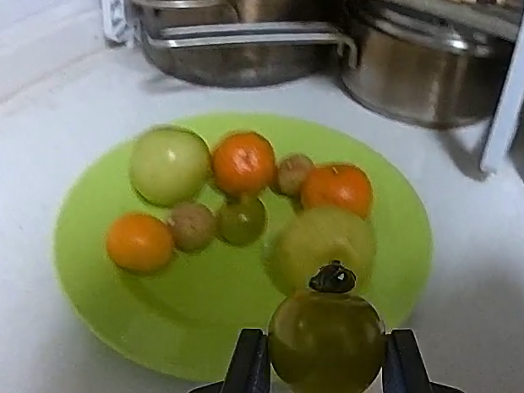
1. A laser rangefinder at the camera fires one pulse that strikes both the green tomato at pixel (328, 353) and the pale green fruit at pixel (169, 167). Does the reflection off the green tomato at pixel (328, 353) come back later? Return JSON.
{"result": "no"}
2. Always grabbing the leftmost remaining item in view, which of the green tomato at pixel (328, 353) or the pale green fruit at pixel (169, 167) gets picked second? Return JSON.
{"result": "the green tomato"}
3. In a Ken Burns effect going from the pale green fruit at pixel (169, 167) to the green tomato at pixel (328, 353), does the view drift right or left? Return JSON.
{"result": "right"}
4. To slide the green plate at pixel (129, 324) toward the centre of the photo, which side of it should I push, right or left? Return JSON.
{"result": "left"}
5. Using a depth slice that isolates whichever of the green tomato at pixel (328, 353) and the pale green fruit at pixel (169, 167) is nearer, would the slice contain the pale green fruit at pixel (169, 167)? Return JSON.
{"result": "no"}
